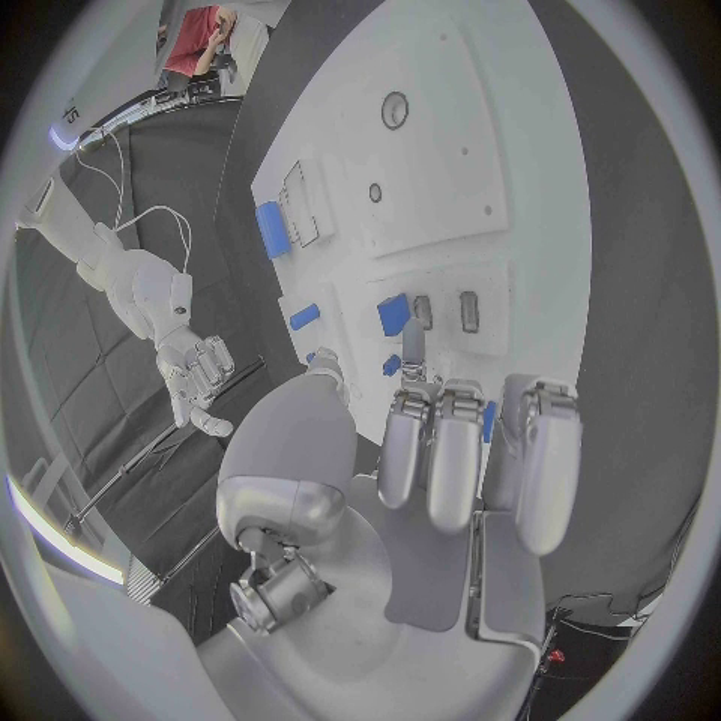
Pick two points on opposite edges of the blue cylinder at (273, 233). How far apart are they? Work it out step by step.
True span ≈ 5.6 cm
Edges: (265, 202), (280, 254)
Apparent span = √((280 − 265)² + (254 − 202)²) = 54 px
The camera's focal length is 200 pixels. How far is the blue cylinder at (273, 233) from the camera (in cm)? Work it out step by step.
Depth = focal length × true span ÷ apparent span = 200 × 5.6 ÷ 54 = 20.7 cm
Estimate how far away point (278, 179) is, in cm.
20.2
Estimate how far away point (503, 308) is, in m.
0.099
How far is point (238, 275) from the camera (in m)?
0.509
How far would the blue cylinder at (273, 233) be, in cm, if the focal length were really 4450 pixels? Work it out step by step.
Depth = focal length × true span ÷ apparent span = 4450 × 5.6 ÷ 54 = 461.5 cm
